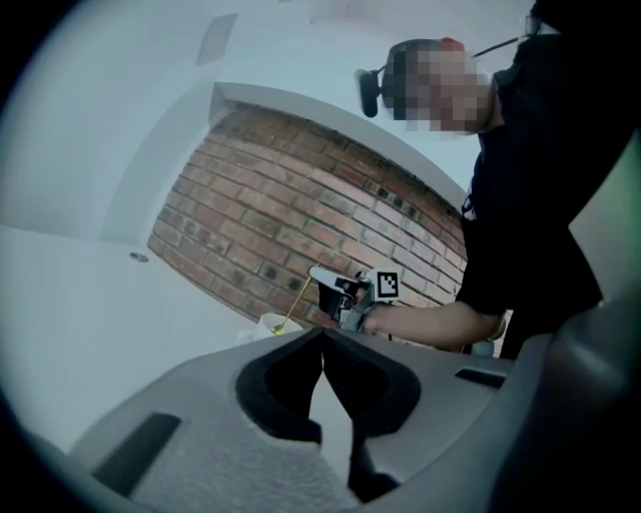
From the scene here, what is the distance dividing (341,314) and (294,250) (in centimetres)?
23.5

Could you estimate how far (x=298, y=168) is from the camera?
1.518 ft

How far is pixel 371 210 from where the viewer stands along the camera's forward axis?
0.478 m

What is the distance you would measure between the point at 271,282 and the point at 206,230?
0.273m

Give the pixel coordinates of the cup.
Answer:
[267,324]

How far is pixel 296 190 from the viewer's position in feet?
1.507

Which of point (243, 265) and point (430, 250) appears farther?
point (430, 250)

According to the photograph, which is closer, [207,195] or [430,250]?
[207,195]

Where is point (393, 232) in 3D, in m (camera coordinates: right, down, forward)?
(0.245, -0.073, 0.483)

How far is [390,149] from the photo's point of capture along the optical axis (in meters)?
0.407

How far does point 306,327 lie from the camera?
43.5cm

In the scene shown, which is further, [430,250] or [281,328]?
[430,250]

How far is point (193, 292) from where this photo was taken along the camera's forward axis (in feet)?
1.164

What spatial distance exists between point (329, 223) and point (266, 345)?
1.364ft

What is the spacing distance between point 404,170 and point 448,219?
10.97 inches

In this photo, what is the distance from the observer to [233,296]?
0.419 metres

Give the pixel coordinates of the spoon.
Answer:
[293,307]

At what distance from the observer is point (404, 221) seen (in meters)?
0.490

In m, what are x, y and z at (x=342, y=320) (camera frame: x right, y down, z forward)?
(0.042, 0.131, 0.287)
